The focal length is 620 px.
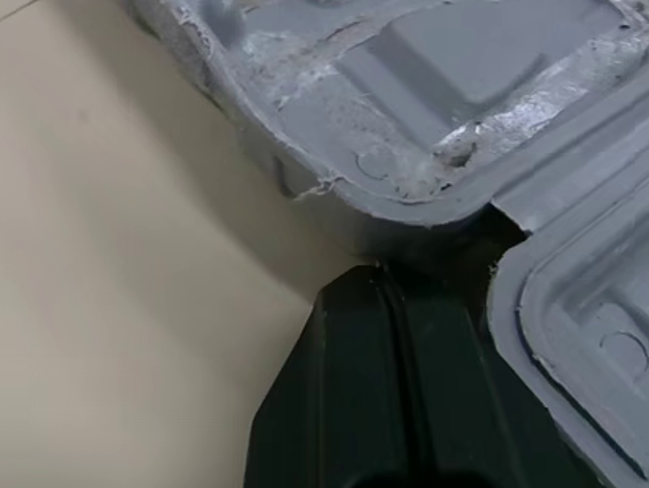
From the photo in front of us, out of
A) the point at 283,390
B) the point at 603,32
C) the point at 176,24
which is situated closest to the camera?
the point at 283,390

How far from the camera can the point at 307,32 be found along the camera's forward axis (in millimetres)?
116

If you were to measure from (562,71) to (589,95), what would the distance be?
1.6cm

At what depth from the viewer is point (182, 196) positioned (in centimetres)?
12.6

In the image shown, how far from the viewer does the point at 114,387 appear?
0.10 metres

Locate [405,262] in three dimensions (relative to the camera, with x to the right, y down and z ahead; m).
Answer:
(0.011, 0.003, 0.090)

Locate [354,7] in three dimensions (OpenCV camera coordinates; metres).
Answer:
(0.006, -0.046, 0.120)

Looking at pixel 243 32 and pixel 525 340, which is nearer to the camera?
pixel 525 340

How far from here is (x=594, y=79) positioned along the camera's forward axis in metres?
0.12

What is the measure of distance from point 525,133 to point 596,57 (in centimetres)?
2.8

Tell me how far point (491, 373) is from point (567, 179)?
37 mm

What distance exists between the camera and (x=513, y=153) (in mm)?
90

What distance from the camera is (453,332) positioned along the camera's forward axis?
2.72 inches

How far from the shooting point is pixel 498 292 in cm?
7.8

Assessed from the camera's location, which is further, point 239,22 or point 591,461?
point 239,22

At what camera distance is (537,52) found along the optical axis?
119 mm

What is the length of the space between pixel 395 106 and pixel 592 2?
56 millimetres

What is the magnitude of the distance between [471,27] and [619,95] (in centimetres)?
3.4

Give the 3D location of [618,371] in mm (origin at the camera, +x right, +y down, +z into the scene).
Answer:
(39, 17, 82)

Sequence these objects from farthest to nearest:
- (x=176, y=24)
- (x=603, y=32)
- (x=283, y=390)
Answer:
1. (x=603, y=32)
2. (x=176, y=24)
3. (x=283, y=390)

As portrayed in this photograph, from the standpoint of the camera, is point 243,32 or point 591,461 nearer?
point 591,461

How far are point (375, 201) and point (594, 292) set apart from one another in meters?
0.04

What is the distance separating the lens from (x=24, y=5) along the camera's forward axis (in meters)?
0.16
